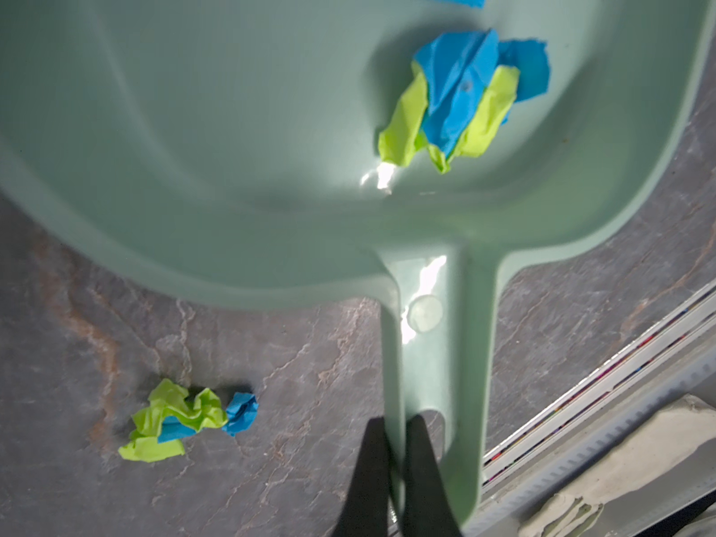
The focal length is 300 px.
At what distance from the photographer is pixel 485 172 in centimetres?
9.4

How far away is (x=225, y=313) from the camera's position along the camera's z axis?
134 mm

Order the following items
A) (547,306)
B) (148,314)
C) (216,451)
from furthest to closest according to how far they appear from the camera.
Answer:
(216,451) > (547,306) > (148,314)

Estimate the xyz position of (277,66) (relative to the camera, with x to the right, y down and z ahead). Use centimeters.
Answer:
(-2.0, -4.8, 7.8)

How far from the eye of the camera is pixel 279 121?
0.083 metres

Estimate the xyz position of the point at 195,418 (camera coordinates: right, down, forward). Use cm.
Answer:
(-7.3, 6.3, 14.6)

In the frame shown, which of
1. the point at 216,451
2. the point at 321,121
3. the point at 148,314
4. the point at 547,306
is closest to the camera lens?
the point at 321,121

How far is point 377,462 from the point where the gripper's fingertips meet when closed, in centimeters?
2.2

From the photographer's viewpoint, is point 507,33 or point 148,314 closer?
point 507,33

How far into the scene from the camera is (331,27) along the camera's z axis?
7.6 cm

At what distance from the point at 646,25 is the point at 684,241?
140 millimetres

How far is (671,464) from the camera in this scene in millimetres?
306

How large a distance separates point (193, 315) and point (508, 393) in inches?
7.69

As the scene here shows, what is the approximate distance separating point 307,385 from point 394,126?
13.2 centimetres

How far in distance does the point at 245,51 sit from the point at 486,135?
0.063m

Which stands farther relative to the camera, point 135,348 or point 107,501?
point 107,501

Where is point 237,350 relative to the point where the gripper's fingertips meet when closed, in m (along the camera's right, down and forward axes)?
(-0.064, -0.015, 0.051)

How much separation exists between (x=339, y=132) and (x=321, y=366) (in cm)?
11.2

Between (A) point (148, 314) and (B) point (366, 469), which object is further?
(A) point (148, 314)

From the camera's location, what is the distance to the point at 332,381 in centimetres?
16.7

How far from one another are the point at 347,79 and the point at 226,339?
11.2 centimetres

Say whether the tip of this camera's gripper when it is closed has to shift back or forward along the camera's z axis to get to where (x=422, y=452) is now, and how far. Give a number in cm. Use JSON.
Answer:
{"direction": "back", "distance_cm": 2.1}

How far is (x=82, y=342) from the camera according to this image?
13.2 centimetres

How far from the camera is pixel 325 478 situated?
0.218 meters

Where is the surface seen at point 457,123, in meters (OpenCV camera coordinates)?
(0.024, -0.033, 0.071)

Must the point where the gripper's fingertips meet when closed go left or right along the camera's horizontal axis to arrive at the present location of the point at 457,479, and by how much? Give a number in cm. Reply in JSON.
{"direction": "right", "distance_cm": 2.2}

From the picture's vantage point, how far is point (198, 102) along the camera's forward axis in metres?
0.078
